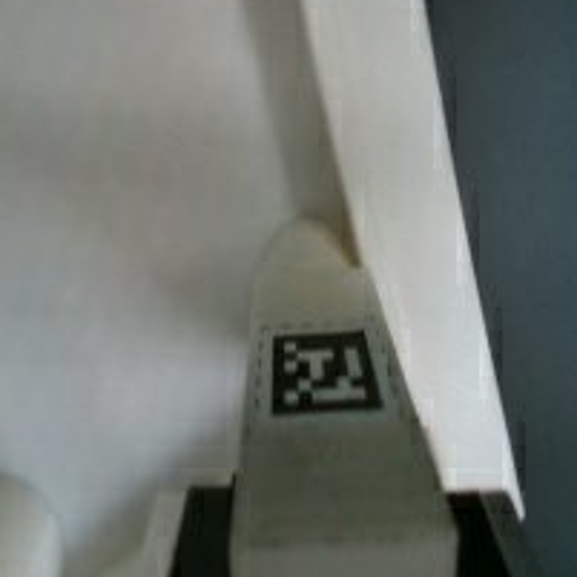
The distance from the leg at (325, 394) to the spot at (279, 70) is 78 mm.
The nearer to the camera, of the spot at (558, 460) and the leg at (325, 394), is the leg at (325, 394).
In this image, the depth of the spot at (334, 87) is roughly 116 mm.
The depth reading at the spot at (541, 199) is 153 mm.
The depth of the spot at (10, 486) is 161 mm.
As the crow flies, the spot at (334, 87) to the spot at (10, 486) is 136 mm.
